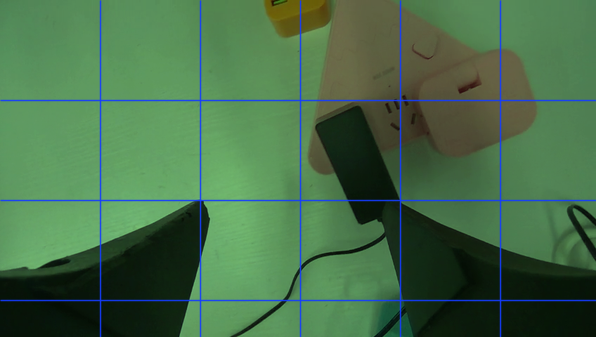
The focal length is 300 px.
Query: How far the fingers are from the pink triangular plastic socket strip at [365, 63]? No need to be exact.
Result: 12 cm
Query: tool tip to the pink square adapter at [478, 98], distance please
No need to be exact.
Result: 14 cm
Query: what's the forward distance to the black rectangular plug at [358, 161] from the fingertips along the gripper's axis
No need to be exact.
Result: 4 cm
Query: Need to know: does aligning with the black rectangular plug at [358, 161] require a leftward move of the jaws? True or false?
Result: false
